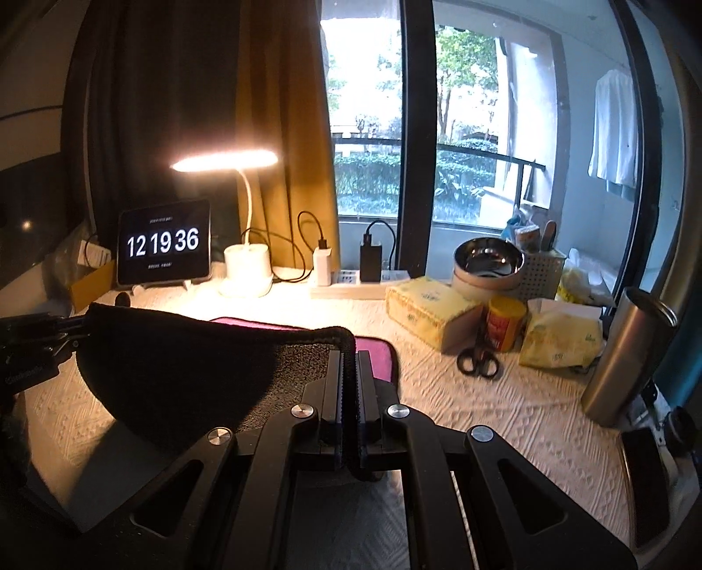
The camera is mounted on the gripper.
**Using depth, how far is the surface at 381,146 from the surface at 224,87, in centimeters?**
165.8 cm

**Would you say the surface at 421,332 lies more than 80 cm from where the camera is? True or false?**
False

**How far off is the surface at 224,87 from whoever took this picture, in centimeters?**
40.5 cm

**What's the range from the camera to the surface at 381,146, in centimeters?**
184.5 cm

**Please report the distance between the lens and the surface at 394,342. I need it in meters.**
0.366 m

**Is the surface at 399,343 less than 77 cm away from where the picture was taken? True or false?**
True

